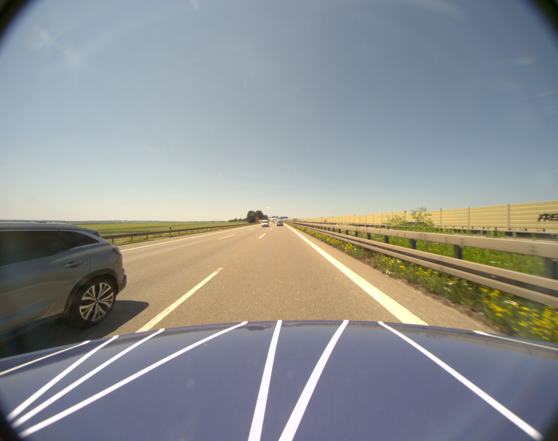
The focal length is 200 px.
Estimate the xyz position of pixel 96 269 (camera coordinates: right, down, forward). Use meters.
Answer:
(-2.91, 0.74, 3.10)

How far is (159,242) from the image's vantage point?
59.3 ft

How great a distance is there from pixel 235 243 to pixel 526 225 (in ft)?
106

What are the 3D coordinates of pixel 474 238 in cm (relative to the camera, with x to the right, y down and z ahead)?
(594, 48, 600)

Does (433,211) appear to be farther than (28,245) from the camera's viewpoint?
Yes

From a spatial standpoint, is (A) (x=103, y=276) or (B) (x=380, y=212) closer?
(A) (x=103, y=276)

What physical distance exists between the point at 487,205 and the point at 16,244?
39581mm

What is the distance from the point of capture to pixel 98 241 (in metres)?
3.42

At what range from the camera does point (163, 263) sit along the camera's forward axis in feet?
27.6

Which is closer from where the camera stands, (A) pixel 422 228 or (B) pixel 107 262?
(B) pixel 107 262

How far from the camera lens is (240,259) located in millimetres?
8598

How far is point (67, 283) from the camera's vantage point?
103 inches

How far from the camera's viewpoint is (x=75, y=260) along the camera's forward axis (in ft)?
9.98

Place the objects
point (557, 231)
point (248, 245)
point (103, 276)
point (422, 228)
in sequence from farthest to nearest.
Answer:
1. point (557, 231)
2. point (248, 245)
3. point (422, 228)
4. point (103, 276)

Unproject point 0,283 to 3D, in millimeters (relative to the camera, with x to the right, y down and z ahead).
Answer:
(-2992, 650, 2100)

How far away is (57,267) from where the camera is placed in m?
2.67

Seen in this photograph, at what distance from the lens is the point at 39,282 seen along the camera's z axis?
2381 mm

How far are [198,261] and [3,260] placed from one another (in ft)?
21.4

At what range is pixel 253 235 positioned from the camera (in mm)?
23026

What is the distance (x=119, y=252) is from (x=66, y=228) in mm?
96110

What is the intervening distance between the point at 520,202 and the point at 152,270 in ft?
120

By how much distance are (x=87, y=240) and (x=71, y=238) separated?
257 millimetres

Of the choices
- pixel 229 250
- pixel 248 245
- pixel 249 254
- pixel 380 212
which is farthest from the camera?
pixel 380 212
